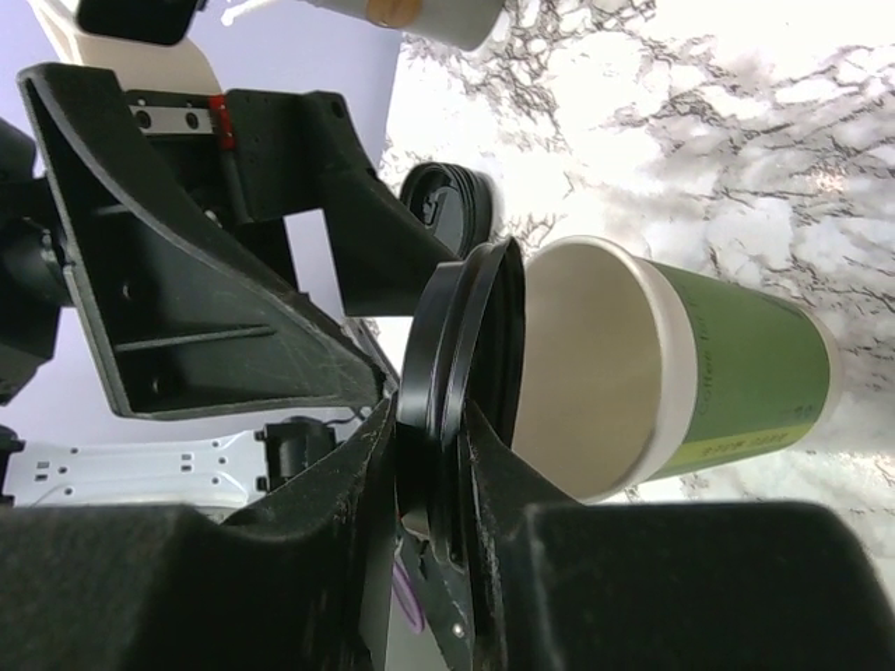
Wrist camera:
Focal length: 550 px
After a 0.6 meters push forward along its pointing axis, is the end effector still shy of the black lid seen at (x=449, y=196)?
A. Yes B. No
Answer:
B
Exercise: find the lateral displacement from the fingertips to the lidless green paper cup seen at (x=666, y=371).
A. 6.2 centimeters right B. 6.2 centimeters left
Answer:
A
